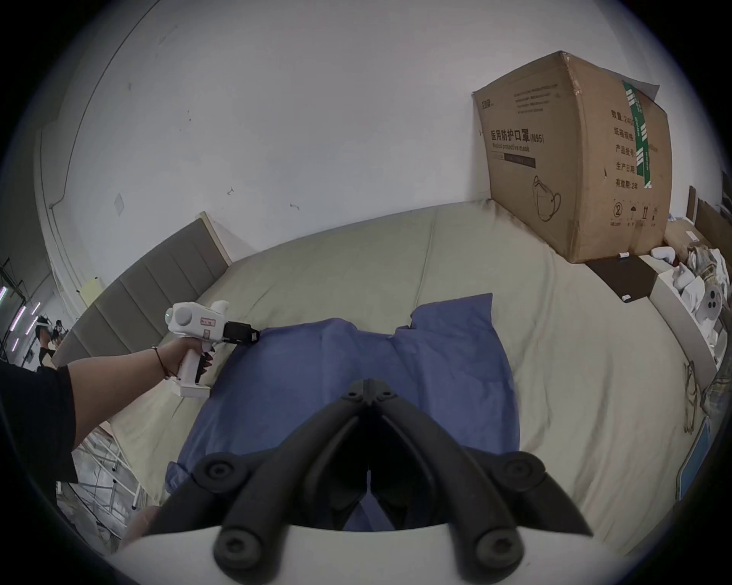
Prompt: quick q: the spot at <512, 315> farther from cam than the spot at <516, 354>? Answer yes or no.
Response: Yes.

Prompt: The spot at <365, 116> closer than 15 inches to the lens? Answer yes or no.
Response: No.

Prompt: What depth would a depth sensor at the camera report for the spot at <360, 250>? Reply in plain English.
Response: The spot at <360, 250> sits about 27.5 inches away.

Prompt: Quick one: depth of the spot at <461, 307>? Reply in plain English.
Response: I'd say 13.9 inches.

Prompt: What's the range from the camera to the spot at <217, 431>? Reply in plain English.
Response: Maybe 10.5 inches.

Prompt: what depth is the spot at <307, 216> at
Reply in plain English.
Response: It's roughly 39.9 inches from the lens.

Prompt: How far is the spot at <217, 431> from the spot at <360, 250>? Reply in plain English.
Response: ~24.6 inches

